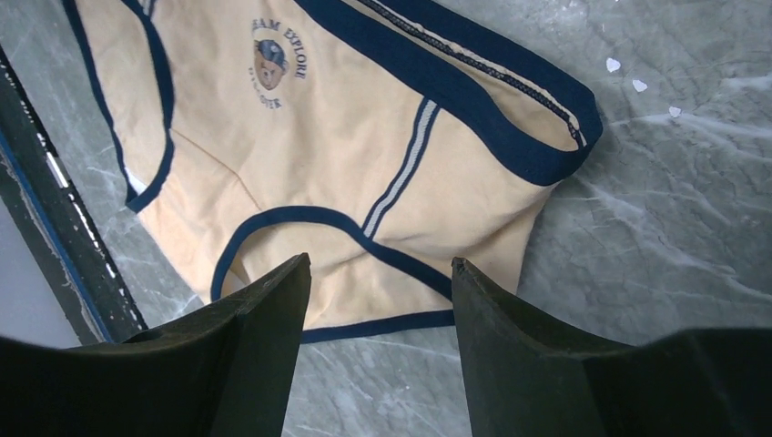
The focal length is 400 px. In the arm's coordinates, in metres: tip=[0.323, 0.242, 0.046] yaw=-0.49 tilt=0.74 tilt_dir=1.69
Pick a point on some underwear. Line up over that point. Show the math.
Underwear: pixel (347, 131)
Where the gripper would land: (409, 243)
Error right in the image ~ -0.034 m
Error up in the image ~ 0.047 m
Image right, in the arm's axes = (cos(yaw), sin(yaw)) = (cos(-0.49), sin(-0.49)) = (0.882, -0.471)
Image up, in the arm's axes = (-sin(yaw), cos(yaw)) = (0.471, 0.882)
Move = error right * image right + error up * image up = -0.034 * (0.882, -0.471) + 0.047 * (0.471, 0.882) = (-0.008, 0.057) m
New position = tip + move = (0.323, 0.242) + (-0.008, 0.057) = (0.315, 0.299) m
Length of the move = sqrt((-0.008)**2 + 0.057**2) = 0.058 m
Lined up before moving (within 0.02 m)? 0.058 >= 0.02, so no
